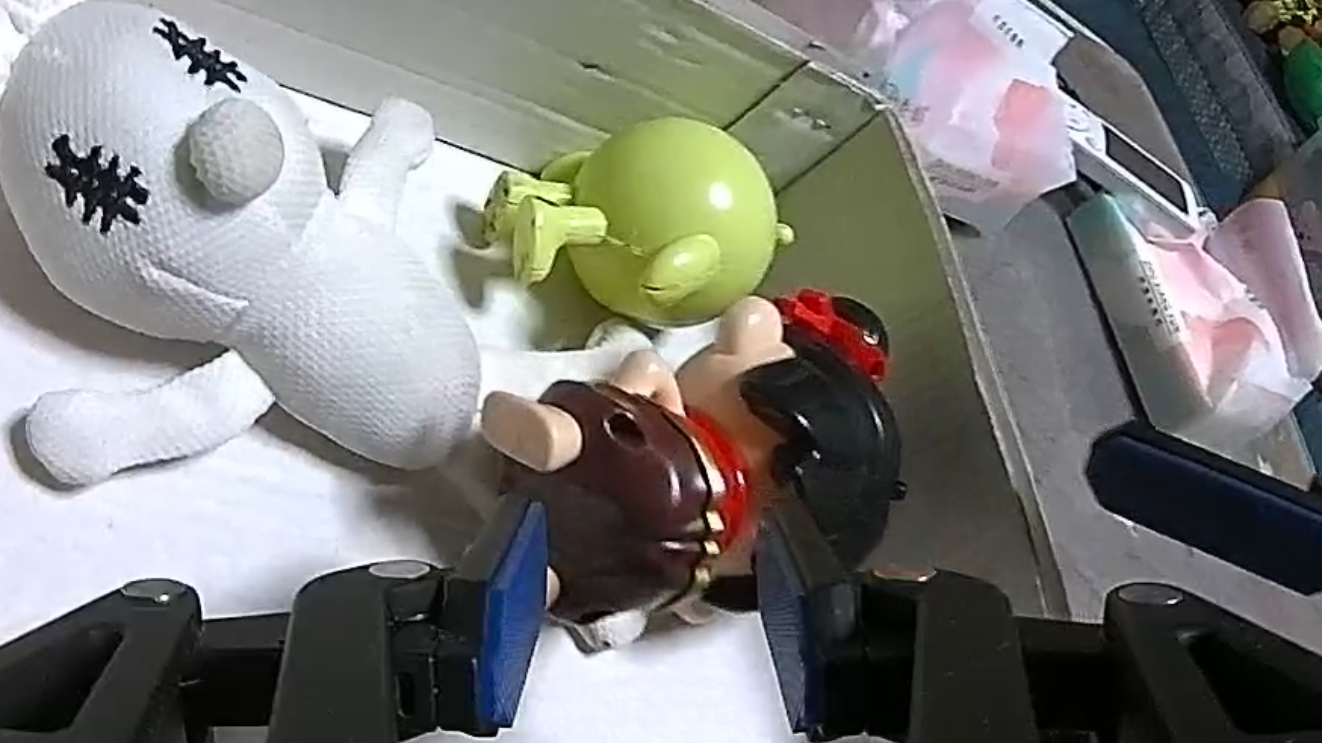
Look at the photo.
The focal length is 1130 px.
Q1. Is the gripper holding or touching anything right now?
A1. Its open jaws are on either side of a dark-haired figurine in brown, but I can't tell for sure whether they're touching it.

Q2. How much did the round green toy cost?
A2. Can't tell from the photo.

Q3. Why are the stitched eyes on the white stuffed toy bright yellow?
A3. The stitched eyes on the white stuffed toy are actually black, not yellow.

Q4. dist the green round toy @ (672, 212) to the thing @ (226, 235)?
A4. 10.5cm.

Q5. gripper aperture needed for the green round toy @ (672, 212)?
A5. 6.3cm.

